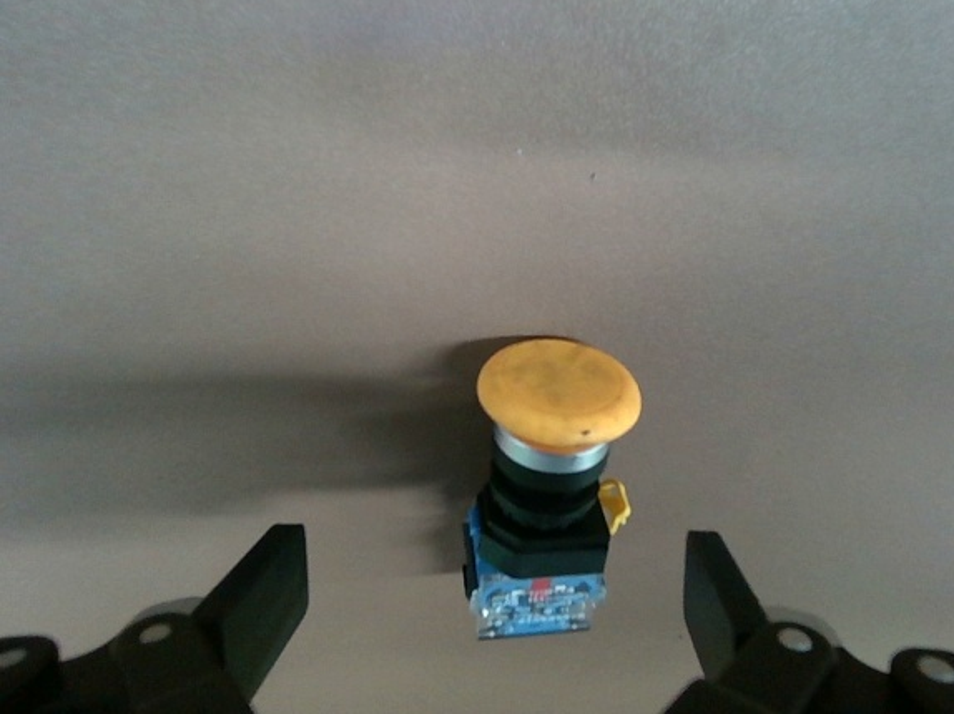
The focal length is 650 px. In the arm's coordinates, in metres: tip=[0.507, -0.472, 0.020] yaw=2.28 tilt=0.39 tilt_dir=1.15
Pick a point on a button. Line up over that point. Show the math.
Button: at (545, 503)
Where the gripper would land: (496, 565)
Error right in the image ≈ 0.013 m
Error up in the image ≈ 0.020 m
Image right, in the arm's axes = (cos(yaw), sin(yaw)) = (cos(2.28), sin(2.28)) = (-0.651, 0.759)
Image up, in the arm's axes = (-sin(yaw), cos(yaw)) = (-0.759, -0.651)
Move = error right · image right + error up · image up = 0.013 · (-0.651, 0.759) + 0.020 · (-0.759, -0.651) = (-0.024, -0.003) m
New position = tip + move = (0.507, -0.472) + (-0.024, -0.003) = (0.483, -0.475) m
Length of the move = √((-0.024)² + (-0.003)²) = 0.024 m
Lined up already (within 0.02 m)? 0.024 ≥ 0.02, so no
